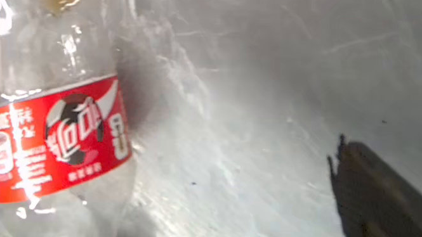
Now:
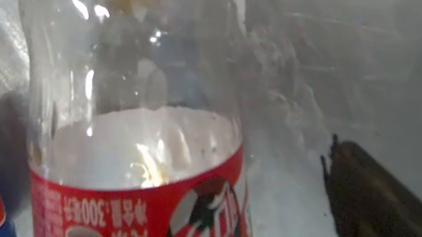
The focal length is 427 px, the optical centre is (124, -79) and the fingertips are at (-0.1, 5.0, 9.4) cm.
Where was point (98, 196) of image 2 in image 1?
[5, 110]
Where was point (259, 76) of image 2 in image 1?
[148, 46]
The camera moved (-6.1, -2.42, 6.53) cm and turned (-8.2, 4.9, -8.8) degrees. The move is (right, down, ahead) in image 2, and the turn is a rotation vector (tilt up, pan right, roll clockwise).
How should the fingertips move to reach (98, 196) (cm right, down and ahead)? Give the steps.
Same point in image 1: (5, 110)
Lens distortion: small
Corrected for the turn = (5, 110) rotated by (8.2, -4.9, 8.8) degrees = (-51, 23)
Parallax in y = 23 − 196 = -173 px
Pixels from centre = 23 − (-79) = 102 px
Depth = (focal length × move down − pixels from centre × move ahead) ÷ parallax = (427 × (-2.42) − 102 × 6.53) ÷ (-173) = (-1033.34 − 666.06) ÷ (-173) = -1699.4 ÷ (-173) = 9.8 cm
Right of the camera ≈ -0.6 cm
Down from the camera ≈ 6.0 cm
Offset = (right, down, depth) − fingertips = (-0.6, 6.0, 9.8) − (-0.1, 5.0, 9.4) = (-0.5, 1.0, 0.4) cm
Between the fingers? yes
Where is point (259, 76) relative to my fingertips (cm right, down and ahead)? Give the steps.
Same point in image 1: (148, 46)
Lens distortion: small
Corrected for the turn = (148, 46) rotated by (8.2, -4.9, 8.8) degrees = (97, -19)
Parallax in x = 97 − 259 = -162 px
Pixels from centre = 97 − 124 = -27 px
Depth = (focal length × move right − pixels from centre × move ahead) ÷ parallax = (427 × (-6.1) − (-27) × 6.53) ÷ (-162) = (-2604.7 − (-176.31)) ÷ (-162) = -2428.39 ÷ (-162) = 15.0 cm
Right of the camera ≈ 4.8 cm
Down from the camera ≈ 5.1 cm
Offset = (right, down, depth) − fingertips = (4.8, 5.1, 15.0) − (-0.1, 5.0, 9.4) = (4.9, 0.1, 5.6) cm
Between the fingers? no
